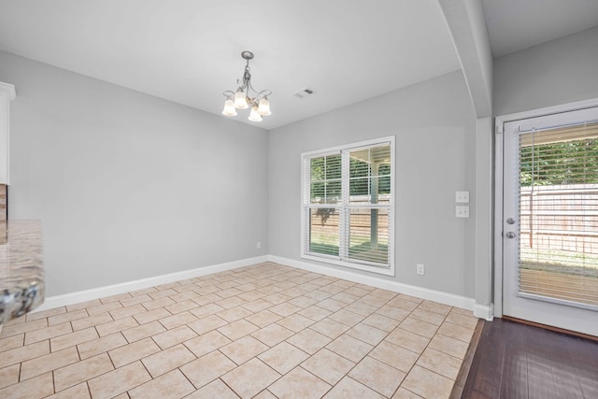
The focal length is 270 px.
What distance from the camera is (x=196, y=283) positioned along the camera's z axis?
3848mm

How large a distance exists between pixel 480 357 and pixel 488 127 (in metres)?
2.15

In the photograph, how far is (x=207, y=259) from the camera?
4336mm

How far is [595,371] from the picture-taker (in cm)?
192

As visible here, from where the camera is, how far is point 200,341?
229 centimetres

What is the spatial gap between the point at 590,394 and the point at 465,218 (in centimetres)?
164

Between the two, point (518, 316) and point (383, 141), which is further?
point (383, 141)

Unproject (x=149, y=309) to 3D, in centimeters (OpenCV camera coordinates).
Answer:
(-163, 121, 293)

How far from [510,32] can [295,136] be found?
314 centimetres

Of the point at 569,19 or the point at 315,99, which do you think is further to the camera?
the point at 315,99

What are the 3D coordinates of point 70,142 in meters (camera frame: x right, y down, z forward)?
(-2.63, -0.66, 3.08)

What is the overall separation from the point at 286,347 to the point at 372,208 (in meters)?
2.28

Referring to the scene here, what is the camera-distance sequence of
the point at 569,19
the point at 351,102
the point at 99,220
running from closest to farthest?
1. the point at 569,19
2. the point at 99,220
3. the point at 351,102

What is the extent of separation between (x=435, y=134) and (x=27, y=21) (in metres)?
4.11

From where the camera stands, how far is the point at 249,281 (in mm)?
3941

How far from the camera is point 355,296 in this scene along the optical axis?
11.0ft

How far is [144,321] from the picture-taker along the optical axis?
2.64 m

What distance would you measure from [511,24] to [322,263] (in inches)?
142

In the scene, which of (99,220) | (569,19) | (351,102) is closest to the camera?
(569,19)

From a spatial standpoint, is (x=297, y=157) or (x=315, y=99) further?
(x=297, y=157)

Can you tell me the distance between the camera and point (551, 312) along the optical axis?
2523 millimetres

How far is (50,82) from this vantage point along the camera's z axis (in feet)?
9.70

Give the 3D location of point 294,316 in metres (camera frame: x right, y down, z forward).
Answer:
(-0.04, 1.22, 2.79)
